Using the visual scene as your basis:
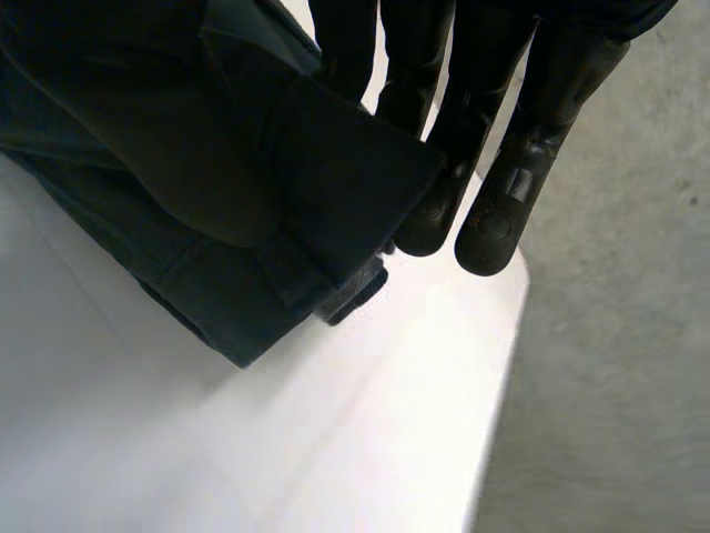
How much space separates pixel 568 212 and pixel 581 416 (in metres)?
0.349

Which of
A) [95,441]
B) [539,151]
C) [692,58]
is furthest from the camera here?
[692,58]

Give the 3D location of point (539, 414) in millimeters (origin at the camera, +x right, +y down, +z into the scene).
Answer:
(322, 259, 742)

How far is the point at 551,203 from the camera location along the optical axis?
1.961 feet

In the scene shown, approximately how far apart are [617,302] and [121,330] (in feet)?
2.090

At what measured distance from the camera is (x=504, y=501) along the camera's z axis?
0.869 metres

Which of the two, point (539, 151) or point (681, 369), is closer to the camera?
point (539, 151)

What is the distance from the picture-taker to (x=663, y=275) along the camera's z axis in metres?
0.571

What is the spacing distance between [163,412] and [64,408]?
38mm

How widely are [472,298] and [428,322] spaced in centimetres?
9.5

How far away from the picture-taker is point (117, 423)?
6.74 inches

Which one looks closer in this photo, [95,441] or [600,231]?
[95,441]

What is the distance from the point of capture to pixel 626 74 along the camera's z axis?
50.4 centimetres

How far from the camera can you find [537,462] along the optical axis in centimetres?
78.7

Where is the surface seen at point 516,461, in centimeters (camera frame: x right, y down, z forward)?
(30.8, 37.0, 80.9)

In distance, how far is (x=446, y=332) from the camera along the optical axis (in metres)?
0.382

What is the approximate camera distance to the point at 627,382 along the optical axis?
650 mm

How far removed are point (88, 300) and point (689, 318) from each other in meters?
0.690

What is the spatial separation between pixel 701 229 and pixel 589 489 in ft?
1.620

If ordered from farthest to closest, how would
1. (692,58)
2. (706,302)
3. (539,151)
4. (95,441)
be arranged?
(706,302), (692,58), (95,441), (539,151)

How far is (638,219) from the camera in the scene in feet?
1.828

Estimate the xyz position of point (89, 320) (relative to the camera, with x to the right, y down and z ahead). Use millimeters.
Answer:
(-105, 23, 174)

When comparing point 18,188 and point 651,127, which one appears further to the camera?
point 651,127
